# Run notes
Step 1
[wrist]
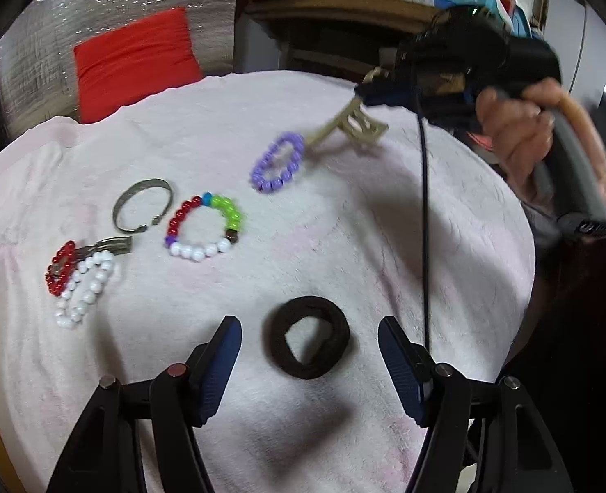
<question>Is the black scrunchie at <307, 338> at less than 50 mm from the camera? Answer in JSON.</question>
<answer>{"value": false}</answer>
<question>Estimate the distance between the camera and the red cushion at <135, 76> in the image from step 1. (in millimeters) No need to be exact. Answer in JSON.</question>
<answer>{"value_mm": 457}</answer>
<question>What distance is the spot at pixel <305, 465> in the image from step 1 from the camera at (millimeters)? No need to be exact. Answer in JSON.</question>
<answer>{"value_mm": 83}</answer>
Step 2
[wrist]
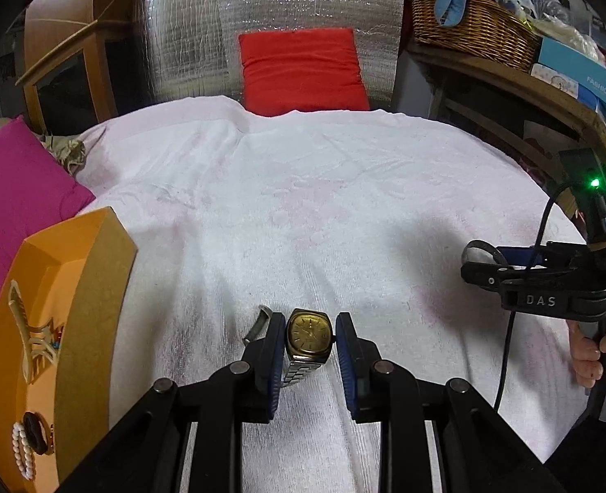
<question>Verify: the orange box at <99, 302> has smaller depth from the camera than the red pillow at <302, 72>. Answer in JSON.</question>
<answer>{"value": true}</answer>
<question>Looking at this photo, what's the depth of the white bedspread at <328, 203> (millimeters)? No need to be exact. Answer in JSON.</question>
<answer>{"value_mm": 280}</answer>
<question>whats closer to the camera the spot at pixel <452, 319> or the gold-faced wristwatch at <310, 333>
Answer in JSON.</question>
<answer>{"value": "gold-faced wristwatch at <310, 333>"}</answer>
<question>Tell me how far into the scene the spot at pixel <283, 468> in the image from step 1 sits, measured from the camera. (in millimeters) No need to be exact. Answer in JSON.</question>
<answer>{"value_mm": 82}</answer>
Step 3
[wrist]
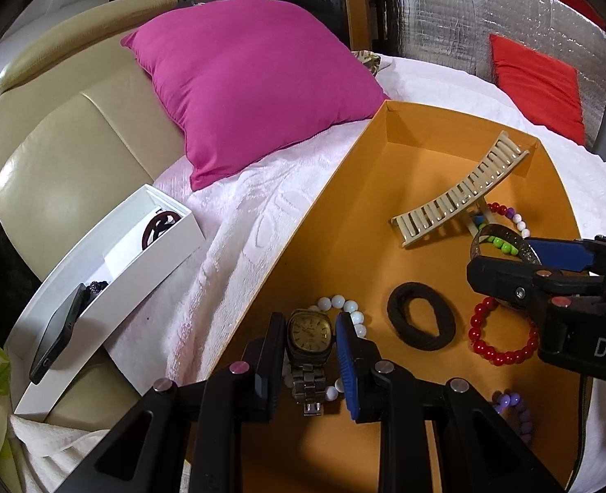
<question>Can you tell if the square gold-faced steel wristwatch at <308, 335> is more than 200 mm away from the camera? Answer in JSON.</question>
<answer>{"value": false}</answer>
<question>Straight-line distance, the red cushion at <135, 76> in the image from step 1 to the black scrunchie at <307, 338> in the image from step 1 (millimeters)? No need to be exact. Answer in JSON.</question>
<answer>{"value_mm": 773}</answer>
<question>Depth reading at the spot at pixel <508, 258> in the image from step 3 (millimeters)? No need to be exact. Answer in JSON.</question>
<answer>{"value_mm": 158}</answer>
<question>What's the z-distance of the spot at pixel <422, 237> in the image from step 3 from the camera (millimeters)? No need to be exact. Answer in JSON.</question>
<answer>{"value_mm": 178}</answer>
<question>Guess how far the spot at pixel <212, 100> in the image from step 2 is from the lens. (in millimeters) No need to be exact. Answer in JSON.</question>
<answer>{"value_mm": 520}</answer>
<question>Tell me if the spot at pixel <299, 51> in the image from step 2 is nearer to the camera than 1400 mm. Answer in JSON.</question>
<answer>{"value": true}</answer>
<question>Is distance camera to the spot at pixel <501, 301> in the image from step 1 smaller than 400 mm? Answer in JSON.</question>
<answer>{"value": true}</answer>
